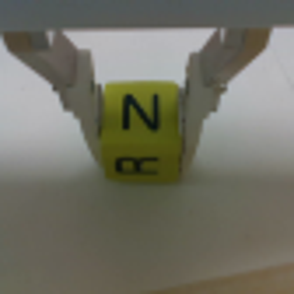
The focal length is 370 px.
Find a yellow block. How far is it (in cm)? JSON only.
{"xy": [141, 141], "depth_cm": 15.2}
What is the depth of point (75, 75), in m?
0.143
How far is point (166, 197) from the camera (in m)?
0.178
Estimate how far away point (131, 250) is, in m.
0.165
